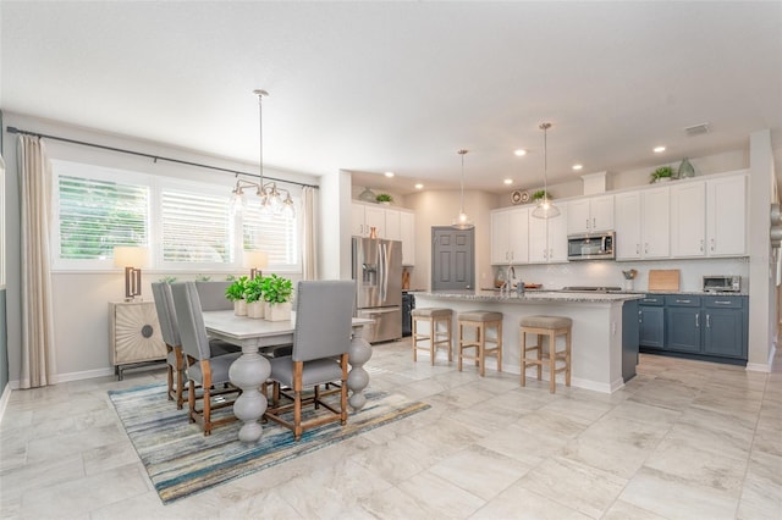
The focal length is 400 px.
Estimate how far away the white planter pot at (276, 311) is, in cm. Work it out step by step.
Edge pixels: (264, 311), (291, 311)
Physical span ≈ 21.9 cm
Apparent span = 291 − 264 = 27 px
Distance from the camera = focal length × physical span / apparent span = 400 × 21.9 / 27 = 324.4 cm
